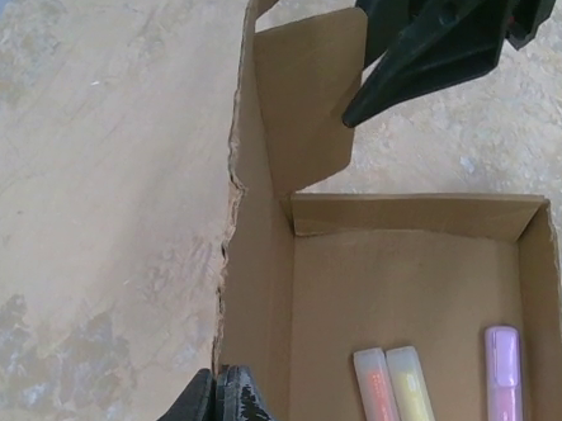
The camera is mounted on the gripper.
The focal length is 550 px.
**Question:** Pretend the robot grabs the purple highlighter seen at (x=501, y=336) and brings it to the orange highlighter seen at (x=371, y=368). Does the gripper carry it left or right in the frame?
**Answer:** Left

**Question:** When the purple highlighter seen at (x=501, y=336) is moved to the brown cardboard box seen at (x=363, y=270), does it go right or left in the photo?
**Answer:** Left

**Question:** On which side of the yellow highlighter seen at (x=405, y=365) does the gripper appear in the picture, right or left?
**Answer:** Left

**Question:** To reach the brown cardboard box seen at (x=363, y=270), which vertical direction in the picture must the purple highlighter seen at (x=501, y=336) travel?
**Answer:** Up

